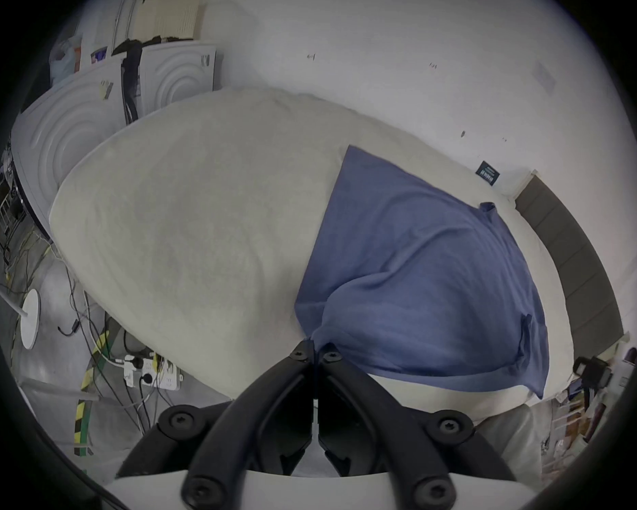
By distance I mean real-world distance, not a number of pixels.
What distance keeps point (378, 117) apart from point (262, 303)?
1.181 m

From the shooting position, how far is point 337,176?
0.328 meters

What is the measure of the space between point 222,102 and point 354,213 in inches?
28.60

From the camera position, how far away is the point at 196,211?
0.222m

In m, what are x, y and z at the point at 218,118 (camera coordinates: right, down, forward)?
(-0.285, -0.388, 0.415)

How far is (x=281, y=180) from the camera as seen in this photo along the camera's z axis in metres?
0.293

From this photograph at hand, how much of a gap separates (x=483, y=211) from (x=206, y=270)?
71.7 centimetres

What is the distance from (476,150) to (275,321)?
1.409 meters

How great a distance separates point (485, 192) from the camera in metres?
0.676

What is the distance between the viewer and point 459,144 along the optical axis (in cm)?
84.9

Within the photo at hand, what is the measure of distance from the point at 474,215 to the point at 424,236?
29.8cm

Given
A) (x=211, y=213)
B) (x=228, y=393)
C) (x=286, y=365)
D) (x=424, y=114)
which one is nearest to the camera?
(x=286, y=365)

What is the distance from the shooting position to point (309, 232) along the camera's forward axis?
24.5 centimetres

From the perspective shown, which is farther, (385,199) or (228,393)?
(385,199)

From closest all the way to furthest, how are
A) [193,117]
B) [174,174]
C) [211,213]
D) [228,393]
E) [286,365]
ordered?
[286,365]
[228,393]
[211,213]
[174,174]
[193,117]

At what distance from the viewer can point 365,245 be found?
25.0 cm

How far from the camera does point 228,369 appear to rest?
0.151m

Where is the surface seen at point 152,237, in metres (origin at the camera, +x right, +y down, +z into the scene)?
(-0.209, -0.023, 0.186)

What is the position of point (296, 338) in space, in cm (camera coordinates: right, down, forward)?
(-2.1, 8.0, 17.5)

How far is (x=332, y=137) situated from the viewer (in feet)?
1.490

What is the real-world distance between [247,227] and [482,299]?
0.393m

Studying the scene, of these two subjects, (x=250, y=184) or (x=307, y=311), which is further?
(x=250, y=184)

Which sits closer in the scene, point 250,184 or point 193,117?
point 250,184
